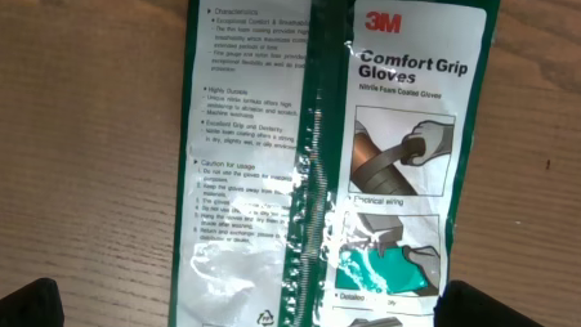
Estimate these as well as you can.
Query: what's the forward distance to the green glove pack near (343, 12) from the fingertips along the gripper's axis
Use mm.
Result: About 118 mm.
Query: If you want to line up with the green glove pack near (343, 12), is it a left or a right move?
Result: From what I can see, right.
